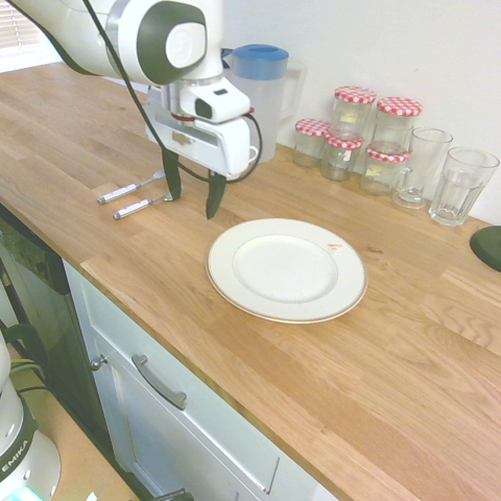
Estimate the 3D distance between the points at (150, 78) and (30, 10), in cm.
13.8
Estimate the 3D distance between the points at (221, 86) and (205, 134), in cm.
6.6
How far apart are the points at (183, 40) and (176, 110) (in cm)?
12.0
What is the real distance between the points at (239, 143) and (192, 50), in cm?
13.4
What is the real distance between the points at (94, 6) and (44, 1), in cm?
5.1
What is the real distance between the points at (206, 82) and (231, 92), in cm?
3.5
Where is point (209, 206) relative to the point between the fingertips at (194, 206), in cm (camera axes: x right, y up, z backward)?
2.4, -0.5, 4.9
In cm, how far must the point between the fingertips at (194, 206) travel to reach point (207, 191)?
6.6
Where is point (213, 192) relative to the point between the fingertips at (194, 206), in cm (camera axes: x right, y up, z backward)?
3.0, 1.3, 7.1
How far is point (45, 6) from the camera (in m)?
0.43
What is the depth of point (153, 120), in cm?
64.6
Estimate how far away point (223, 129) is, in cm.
53.3
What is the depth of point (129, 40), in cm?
43.0
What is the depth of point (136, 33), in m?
0.42
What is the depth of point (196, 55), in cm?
47.0
